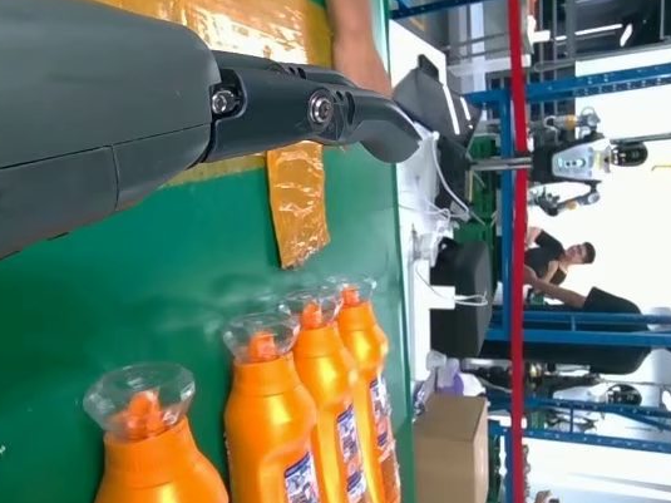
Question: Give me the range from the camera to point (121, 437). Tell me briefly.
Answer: The camera sees point (121, 437) at a depth of 30 centimetres.

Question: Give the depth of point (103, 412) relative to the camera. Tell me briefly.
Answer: Point (103, 412) is at a depth of 30 centimetres.

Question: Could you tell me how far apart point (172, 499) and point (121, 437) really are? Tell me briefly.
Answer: The direct distance between point (172, 499) and point (121, 437) works out to 5 centimetres.

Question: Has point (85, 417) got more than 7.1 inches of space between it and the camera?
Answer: yes

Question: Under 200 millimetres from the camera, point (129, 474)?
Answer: no

